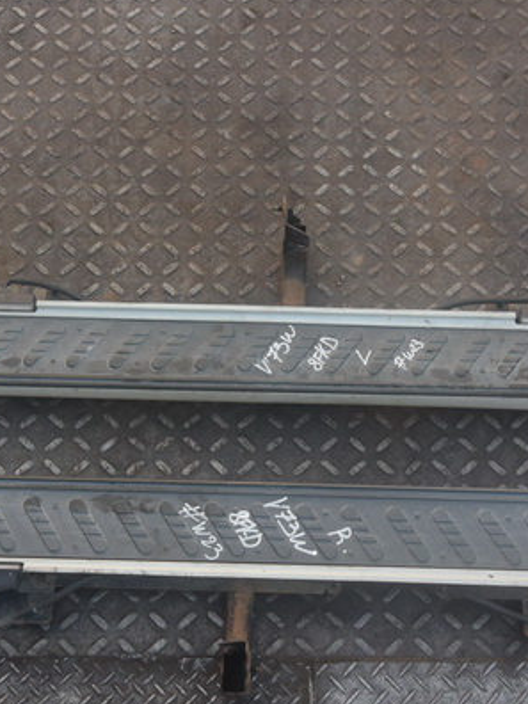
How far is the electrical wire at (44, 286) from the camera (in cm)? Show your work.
Opposite edges: (8, 279), (83, 299)
Real size ≈ 11.8 cm
Apparent size = √((83 − 8)² + (299 − 279)²) = 78 px
Focal length ≈ 1150 px
Depth = focal length × real size ÷ apparent size = 1150 × 11.8 ÷ 78 = 174.0 cm
